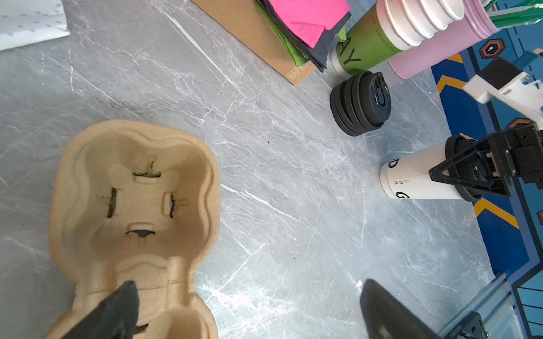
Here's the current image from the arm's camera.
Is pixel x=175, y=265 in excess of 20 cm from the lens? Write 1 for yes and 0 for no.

0

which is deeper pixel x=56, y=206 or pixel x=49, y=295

Pixel x=49, y=295.

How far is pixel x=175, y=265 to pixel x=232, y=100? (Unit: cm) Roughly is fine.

About 19 cm.

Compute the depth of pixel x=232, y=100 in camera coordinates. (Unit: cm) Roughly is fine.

About 28 cm.

